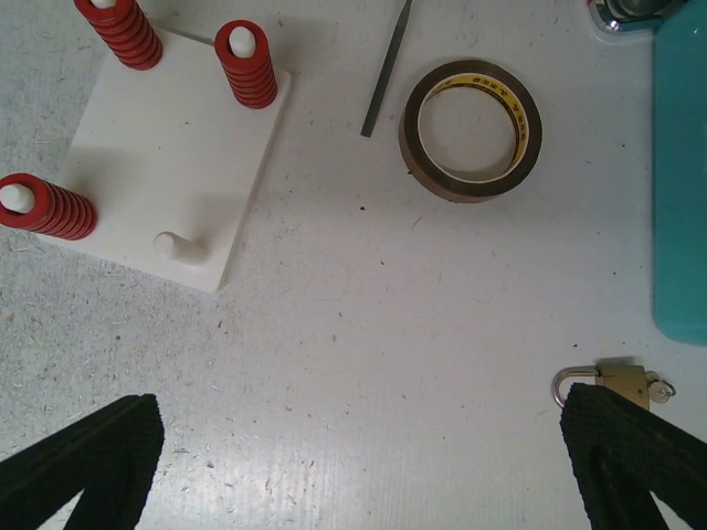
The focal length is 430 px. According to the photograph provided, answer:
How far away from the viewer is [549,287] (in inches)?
12.30

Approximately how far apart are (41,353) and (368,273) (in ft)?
0.727

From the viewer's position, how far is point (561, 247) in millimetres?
316

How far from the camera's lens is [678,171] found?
30.2 cm

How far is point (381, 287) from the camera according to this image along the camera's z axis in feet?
0.987

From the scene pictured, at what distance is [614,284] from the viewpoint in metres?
0.317

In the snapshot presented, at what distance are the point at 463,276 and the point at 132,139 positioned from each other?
0.243 meters

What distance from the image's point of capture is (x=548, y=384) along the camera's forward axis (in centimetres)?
30.5

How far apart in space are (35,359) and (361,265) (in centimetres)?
22.2

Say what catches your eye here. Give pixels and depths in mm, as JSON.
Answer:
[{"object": "table", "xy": [420, 332], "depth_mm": 300}, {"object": "bare peg", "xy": [169, 244], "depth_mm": 220}]

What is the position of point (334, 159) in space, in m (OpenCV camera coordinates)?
(-0.012, -0.074, 0.306)

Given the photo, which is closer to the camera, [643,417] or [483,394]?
[643,417]

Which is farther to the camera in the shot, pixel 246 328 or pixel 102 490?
pixel 246 328

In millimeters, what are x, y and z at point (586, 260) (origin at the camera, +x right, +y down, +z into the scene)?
(175, -2, 317)

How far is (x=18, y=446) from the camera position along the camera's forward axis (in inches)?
10.64

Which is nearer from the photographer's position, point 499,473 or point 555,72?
point 499,473

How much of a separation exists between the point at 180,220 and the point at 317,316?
110 millimetres

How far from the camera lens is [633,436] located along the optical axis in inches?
2.74
